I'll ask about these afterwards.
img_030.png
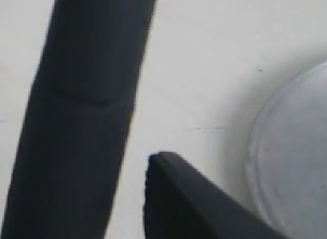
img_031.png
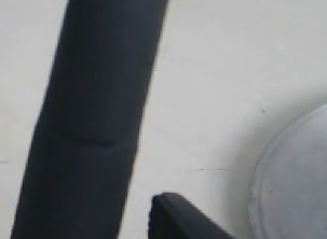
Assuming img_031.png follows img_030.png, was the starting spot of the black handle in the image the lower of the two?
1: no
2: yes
1: no
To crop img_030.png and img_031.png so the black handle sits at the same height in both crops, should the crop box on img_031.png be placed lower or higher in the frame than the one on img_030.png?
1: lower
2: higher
1: lower
